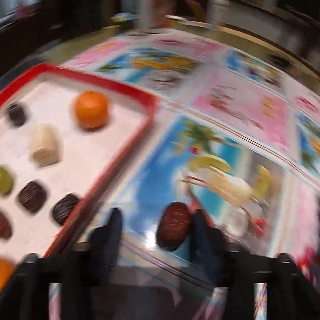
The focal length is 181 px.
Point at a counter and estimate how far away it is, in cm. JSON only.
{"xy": [242, 120], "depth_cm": 18.9}
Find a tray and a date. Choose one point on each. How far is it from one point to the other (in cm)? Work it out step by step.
Tray: at (101, 85), depth ~ 17.1 cm
Date: at (174, 226), depth ~ 10.5 cm
Offset in the image plane ~ 13.9 cm
Depth offset = 17.1 - 10.5 = 6.6 cm
Distance = sqrt(offset in the image plane**2 + depth offset**2) = sqrt(13.9**2 + 6.6**2) = 15.4 cm
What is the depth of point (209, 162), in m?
0.16
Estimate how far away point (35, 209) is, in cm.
11.5
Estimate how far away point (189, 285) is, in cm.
10.3
